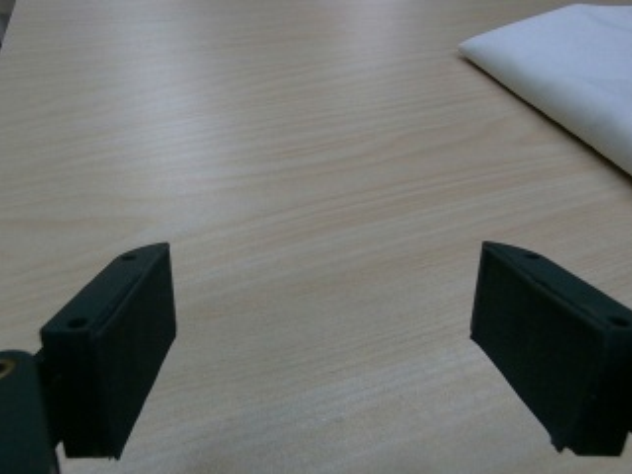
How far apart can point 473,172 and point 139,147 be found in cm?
17.4

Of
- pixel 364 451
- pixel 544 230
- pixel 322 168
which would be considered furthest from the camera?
pixel 322 168

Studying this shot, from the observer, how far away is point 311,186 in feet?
0.68

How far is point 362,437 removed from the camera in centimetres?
12.6

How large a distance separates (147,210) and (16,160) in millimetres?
83

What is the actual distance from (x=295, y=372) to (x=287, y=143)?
13.3 cm

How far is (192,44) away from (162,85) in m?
0.07

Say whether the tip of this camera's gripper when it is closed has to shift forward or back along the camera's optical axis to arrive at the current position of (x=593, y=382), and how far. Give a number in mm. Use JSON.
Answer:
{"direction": "back", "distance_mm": 43}

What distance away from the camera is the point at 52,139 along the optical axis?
8.74 inches

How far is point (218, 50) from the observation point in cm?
31.2

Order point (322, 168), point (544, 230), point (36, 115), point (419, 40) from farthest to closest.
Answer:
point (419, 40), point (36, 115), point (322, 168), point (544, 230)

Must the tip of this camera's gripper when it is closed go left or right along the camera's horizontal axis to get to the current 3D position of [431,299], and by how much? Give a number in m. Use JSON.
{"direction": "right", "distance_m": 0.040}

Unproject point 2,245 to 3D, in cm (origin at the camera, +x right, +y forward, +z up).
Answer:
(-12.8, 16.7, -0.4)

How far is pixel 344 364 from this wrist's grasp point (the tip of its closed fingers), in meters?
0.04

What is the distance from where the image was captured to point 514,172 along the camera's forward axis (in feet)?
0.74

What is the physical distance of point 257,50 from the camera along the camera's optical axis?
12.43 inches

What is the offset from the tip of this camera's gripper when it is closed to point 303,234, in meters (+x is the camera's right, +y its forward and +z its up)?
(-0.008, 0.070, 0.009)

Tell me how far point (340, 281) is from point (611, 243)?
0.12 meters

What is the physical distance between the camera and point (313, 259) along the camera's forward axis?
174mm

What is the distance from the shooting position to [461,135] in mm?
249

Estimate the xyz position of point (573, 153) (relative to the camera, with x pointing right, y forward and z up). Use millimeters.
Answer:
(141, 242, 46)

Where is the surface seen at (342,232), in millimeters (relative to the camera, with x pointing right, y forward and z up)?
(11, 186, 2)

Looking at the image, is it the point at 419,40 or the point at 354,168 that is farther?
the point at 419,40

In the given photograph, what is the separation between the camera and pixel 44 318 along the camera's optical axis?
14.5 cm

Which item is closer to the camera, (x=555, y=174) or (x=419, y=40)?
(x=555, y=174)

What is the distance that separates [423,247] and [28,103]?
24.2 cm

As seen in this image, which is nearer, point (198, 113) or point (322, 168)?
point (322, 168)
